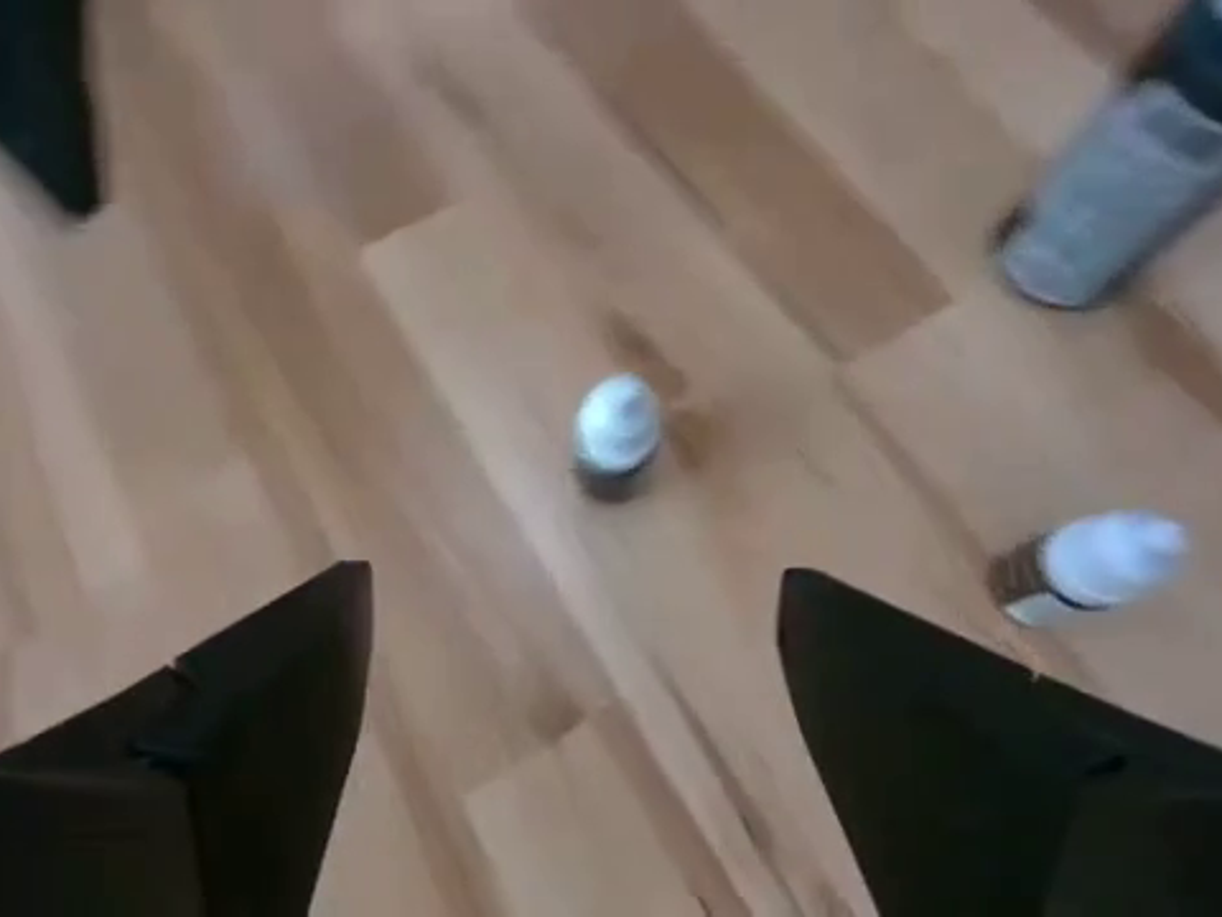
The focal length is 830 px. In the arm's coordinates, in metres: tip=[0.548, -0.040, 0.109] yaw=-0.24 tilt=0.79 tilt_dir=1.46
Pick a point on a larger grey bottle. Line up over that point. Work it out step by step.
Larger grey bottle: pixel (1111, 177)
Going straight down, the gripper lands at: (612, 711)
Error right in the picture ≈ 0.117 m
Error up in the picture ≈ 0.106 m
Picture right, in the arm's axes = (cos(yaw), sin(yaw)) = (cos(-0.24), sin(-0.24)) = (0.971, -0.238)
Picture up, in the arm's axes = (-sin(yaw), cos(yaw)) = (0.238, 0.971)
Move = error right × picture right + error up × picture up = 0.117 × (0.971, -0.238) + 0.106 × (0.238, 0.971) = (0.139, 0.075) m
New position = tip + move = (0.548, -0.040) + (0.139, 0.075) = (0.687, 0.035) m
Distance to move = √(0.139² + 0.075²) = 0.158 m
Lined up before moving (within 0.02 m)? 0.158 ≥ 0.02, so no
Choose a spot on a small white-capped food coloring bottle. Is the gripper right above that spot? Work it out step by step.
Small white-capped food coloring bottle: pixel (617, 436)
Going straight down, the gripper lands at: (612, 711)
Error right in the picture ≈ 0.005 m
Error up in the picture ≈ 0.051 m
Picture right, in the arm's axes = (cos(yaw), sin(yaw)) = (cos(-0.24), sin(-0.24)) = (0.971, -0.238)
Picture up, in the arm's axes = (-sin(yaw), cos(yaw)) = (0.238, 0.971)
Move = error right × picture right + error up × picture up = 0.005 × (0.971, -0.238) + 0.051 × (0.238, 0.971) = (0.017, 0.048) m
New position = tip + move = (0.548, -0.040) + (0.017, 0.048) = (0.565, 0.008) m
Distance to move = √(0.017² + 0.048²) = 0.051 m
Lined up (within 0.02 m)? 0.051 ≥ 0.02, so no
